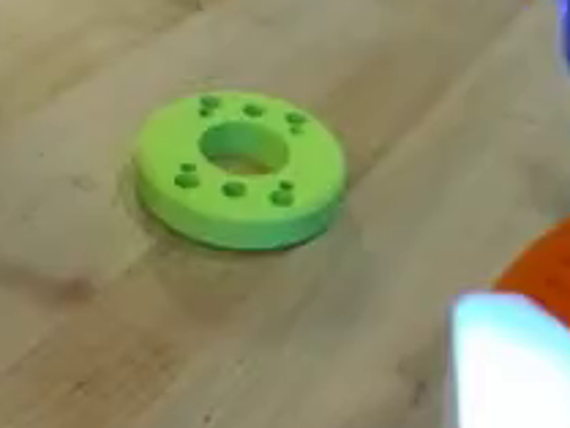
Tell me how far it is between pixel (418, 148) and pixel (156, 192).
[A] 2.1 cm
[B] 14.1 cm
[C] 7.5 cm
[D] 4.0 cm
B
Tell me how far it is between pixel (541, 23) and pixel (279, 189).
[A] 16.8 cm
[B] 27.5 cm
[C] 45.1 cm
B
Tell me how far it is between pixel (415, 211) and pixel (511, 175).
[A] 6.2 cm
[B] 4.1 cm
A
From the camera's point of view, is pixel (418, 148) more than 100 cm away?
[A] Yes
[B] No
B
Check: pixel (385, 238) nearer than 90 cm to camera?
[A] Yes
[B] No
A
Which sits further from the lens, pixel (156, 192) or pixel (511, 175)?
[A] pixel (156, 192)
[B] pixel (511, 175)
B
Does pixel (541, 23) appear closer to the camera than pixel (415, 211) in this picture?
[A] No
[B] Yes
A
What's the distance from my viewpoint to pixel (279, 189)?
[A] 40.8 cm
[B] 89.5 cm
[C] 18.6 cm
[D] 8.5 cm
A
